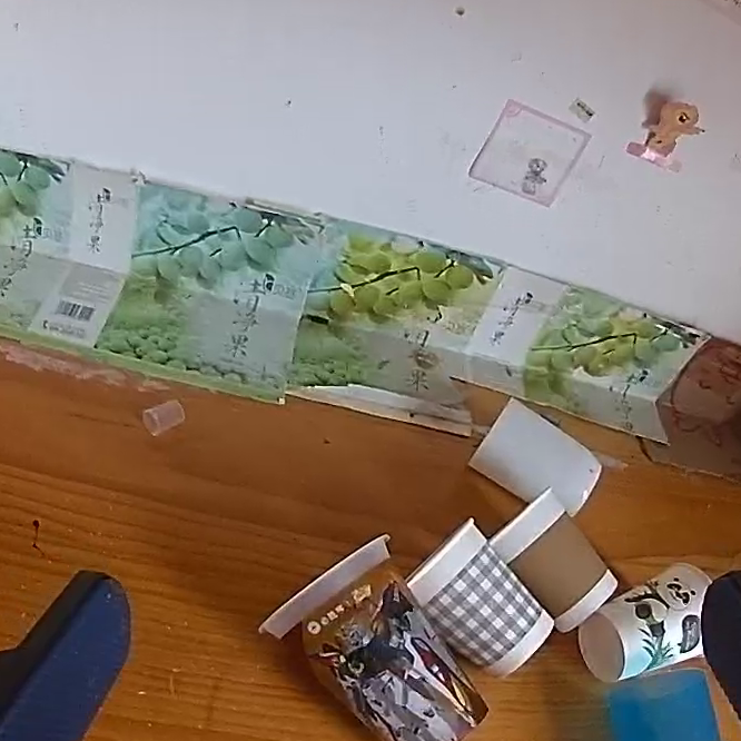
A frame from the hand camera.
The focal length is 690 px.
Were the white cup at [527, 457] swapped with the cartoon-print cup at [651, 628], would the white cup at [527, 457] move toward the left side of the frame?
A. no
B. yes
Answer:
A.
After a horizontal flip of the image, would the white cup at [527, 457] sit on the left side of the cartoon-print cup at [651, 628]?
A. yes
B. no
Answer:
B.
